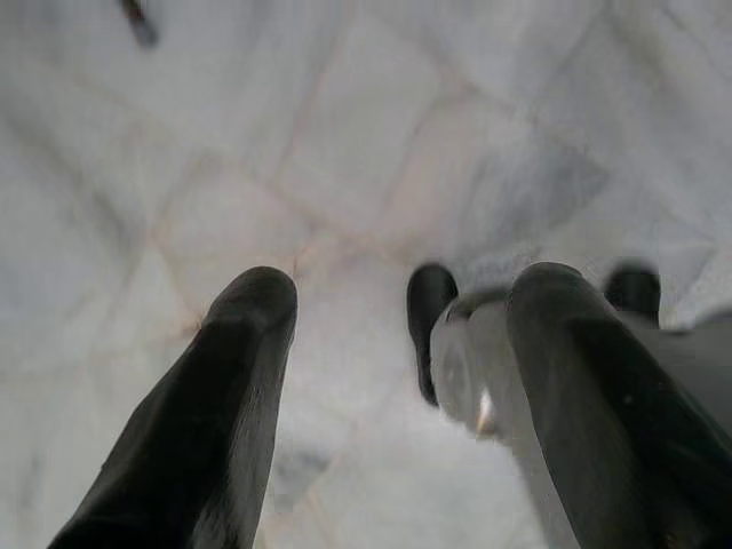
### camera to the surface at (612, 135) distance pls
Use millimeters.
592

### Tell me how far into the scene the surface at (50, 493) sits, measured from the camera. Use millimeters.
664

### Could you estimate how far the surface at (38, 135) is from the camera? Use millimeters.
600

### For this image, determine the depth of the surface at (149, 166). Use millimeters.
604

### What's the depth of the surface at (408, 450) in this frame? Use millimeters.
645

